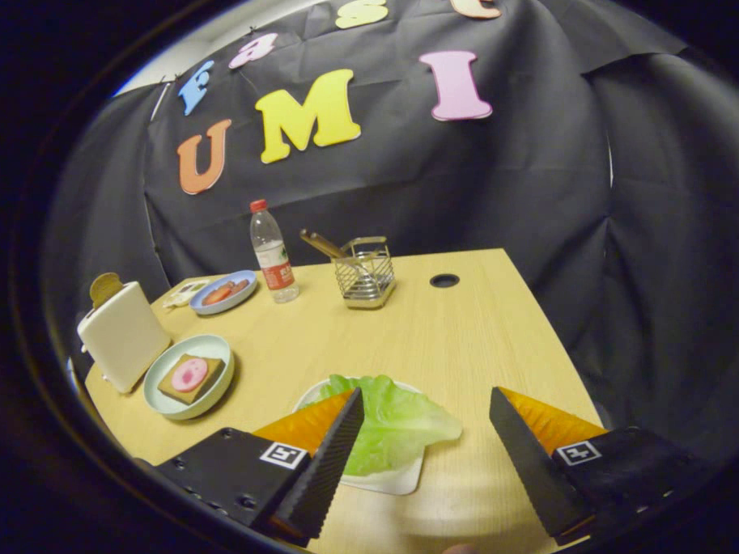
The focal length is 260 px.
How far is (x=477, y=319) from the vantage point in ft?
1.16

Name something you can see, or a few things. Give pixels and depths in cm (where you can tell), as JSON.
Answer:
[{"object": "wire basket", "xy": [365, 280]}, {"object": "handled utensil", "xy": [324, 244], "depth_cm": 39.2}, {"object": "leafy greens", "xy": [392, 425], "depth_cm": 18.6}, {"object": "wooden tabletop", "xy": [438, 337], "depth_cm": 33.7}, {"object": "pink round slice", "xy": [189, 374]}, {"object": "clear water bottle", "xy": [273, 255]}]

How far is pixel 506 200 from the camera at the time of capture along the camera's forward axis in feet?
2.08

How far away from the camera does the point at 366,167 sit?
2.270 ft

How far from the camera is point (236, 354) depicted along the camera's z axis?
38.9cm

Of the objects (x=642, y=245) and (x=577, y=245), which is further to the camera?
(x=577, y=245)

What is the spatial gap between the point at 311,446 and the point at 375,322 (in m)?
0.33

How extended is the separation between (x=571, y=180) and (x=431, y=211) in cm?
43.5

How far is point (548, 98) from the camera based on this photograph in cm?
41.9

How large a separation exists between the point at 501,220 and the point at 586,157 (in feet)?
1.17

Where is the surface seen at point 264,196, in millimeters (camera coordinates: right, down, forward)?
(-376, -305, 805)

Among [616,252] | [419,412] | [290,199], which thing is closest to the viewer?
[419,412]

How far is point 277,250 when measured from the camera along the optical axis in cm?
50.4

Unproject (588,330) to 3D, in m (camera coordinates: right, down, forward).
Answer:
(0.733, 0.220, 0.642)

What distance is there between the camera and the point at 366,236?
0.78 meters

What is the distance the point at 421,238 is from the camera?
75.3 cm

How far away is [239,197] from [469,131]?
2.604 ft

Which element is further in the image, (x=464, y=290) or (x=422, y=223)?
(x=422, y=223)
